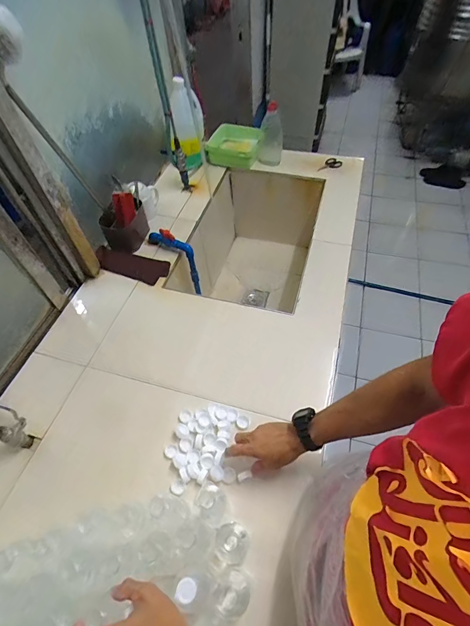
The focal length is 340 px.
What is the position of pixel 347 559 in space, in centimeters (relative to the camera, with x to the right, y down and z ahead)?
(12.2, 26.5, 36.4)

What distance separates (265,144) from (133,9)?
56.1cm

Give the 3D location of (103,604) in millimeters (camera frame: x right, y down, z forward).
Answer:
(-176, 389, 452)

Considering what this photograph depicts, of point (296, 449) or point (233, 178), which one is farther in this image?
point (233, 178)

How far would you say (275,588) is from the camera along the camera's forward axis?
23.28 inches

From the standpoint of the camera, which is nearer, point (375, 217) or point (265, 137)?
point (265, 137)

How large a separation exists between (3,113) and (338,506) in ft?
3.003

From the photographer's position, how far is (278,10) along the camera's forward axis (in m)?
2.197

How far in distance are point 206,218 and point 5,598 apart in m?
1.396

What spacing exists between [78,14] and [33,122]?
56.8 centimetres

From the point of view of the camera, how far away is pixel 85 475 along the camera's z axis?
2.394ft

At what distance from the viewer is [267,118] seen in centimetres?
121.0

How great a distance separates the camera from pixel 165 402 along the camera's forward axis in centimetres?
79.1

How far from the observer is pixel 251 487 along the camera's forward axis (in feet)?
2.227

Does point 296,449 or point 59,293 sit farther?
point 59,293

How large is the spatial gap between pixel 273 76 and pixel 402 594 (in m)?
2.774

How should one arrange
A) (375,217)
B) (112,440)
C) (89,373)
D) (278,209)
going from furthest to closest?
(375,217) → (278,209) → (89,373) → (112,440)

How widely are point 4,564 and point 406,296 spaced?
2.023 m

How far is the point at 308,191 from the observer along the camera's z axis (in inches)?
54.07

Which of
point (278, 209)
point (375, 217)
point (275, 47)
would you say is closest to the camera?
point (278, 209)

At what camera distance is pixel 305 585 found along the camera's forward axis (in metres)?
0.473

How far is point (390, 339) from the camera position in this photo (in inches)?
72.97

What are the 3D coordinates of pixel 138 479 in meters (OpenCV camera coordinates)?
(-0.202, 0.351, 0.711)
